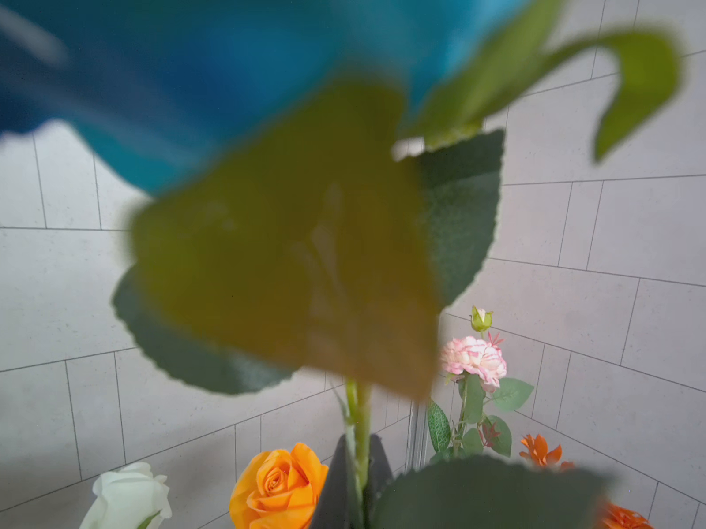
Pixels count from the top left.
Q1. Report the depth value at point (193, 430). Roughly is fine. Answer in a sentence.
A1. The camera is separated from point (193, 430) by 38 cm.

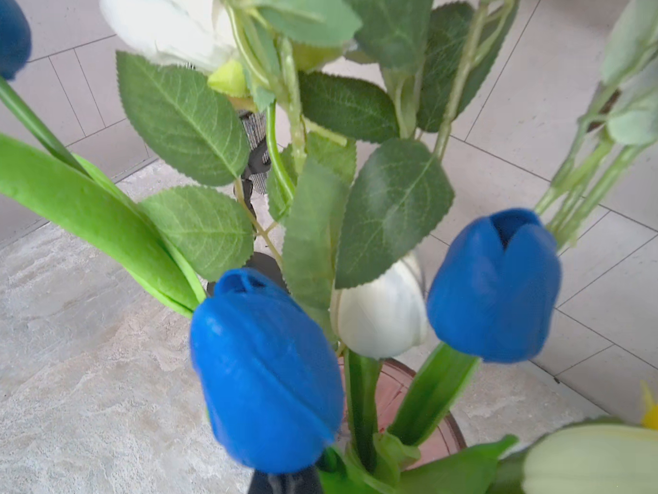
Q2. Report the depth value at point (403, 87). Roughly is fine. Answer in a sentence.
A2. The camera is separated from point (403, 87) by 13 cm.

